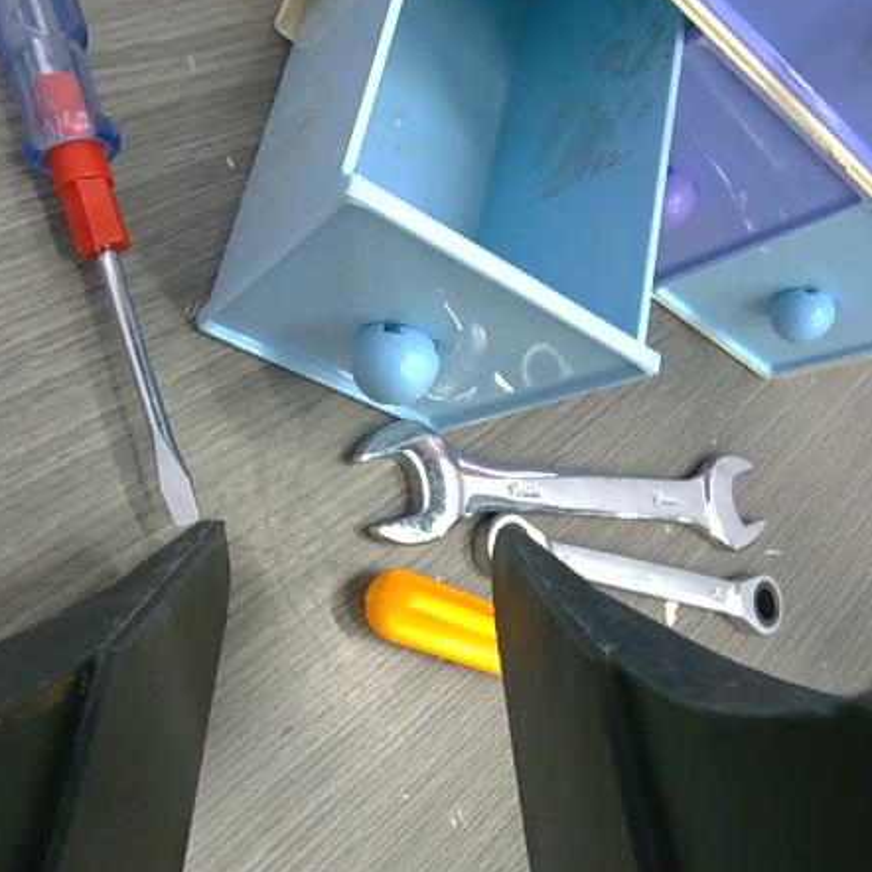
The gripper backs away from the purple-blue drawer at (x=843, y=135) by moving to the left.
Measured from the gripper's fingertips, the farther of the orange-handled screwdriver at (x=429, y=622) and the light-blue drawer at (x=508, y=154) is the light-blue drawer.
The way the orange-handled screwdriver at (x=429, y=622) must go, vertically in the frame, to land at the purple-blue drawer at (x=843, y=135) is up.
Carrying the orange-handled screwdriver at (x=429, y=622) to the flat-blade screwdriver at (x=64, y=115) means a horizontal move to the left in the frame.
